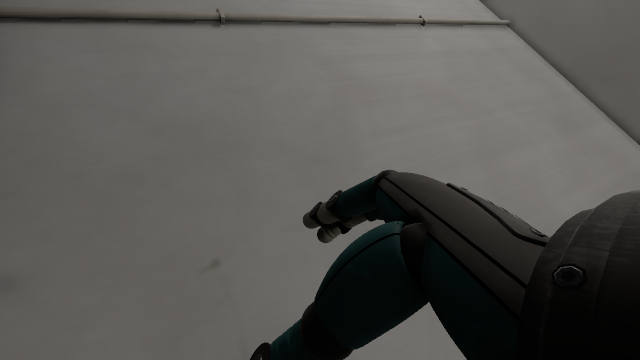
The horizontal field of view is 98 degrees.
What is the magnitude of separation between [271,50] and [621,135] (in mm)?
1470

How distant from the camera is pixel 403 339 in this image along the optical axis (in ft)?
1.658

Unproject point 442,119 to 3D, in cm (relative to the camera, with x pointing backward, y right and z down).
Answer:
(-89.2, 38.9, -19.2)

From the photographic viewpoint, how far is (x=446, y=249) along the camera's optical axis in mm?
65

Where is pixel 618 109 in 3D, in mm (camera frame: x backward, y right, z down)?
(-1209, 1286, -304)

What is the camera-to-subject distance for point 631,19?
1119 millimetres

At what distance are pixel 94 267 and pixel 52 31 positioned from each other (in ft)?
1.947

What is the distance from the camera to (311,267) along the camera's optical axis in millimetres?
528

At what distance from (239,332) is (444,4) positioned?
166.6cm

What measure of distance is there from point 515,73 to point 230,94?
1215mm

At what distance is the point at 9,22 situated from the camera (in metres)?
0.633

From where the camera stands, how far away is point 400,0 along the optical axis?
50.79 inches

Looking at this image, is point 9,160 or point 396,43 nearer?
point 9,160

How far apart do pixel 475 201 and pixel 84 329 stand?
53.1 centimetres

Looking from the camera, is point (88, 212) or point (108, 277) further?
point (88, 212)

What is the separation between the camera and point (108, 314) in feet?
1.346

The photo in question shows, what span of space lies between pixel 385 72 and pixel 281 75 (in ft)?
1.209

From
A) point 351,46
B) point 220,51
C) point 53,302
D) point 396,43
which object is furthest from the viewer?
point 396,43

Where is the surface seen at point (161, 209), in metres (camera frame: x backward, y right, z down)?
(-0.509, -0.287, 0.053)

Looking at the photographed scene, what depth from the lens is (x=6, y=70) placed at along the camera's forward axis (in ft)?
1.867

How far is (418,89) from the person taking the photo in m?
0.944

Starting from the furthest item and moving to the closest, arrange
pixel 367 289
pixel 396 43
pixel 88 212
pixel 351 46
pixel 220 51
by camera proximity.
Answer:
pixel 396 43 → pixel 351 46 → pixel 220 51 → pixel 88 212 → pixel 367 289

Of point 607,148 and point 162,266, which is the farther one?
point 607,148
